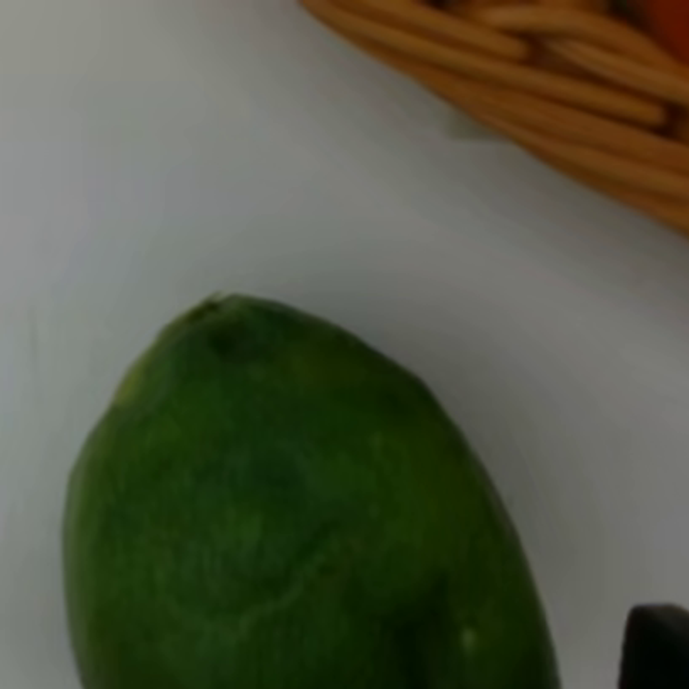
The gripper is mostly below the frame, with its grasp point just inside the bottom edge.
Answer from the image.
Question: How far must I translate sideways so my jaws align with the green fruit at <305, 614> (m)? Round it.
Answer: 0.01 meters right.

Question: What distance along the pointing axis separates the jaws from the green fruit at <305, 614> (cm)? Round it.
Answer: Approximately 1 centimeter.

